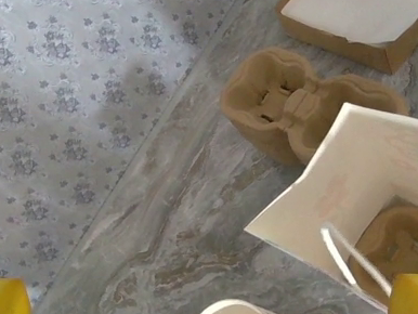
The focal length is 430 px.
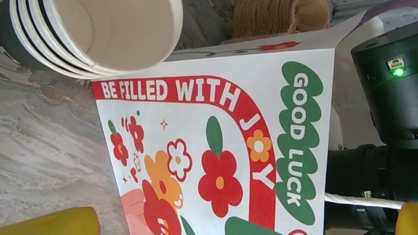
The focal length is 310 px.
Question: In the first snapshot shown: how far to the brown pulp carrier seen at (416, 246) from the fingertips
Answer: It measures 42.2 cm.

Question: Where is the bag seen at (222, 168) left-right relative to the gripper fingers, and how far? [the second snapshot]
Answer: Roughly 1.6 cm left.

